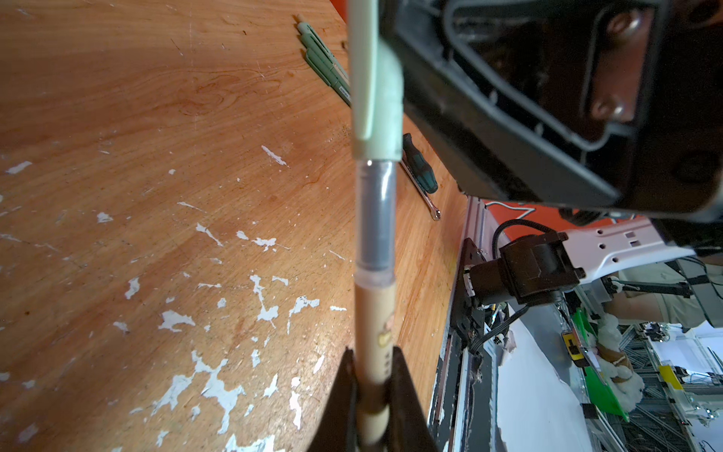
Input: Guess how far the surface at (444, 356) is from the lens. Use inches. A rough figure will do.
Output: Roughly 13 inches from the viewpoint.
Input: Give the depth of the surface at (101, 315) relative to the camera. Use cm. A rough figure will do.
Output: I'd estimate 14 centimetres.
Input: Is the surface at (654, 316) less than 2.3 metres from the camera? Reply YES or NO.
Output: YES
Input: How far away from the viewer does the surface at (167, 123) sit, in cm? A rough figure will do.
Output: It's 20 centimetres away.
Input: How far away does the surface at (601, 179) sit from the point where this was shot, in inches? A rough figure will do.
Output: Somewhere near 3 inches.
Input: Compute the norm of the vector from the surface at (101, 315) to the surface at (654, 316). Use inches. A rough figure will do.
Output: About 66 inches.
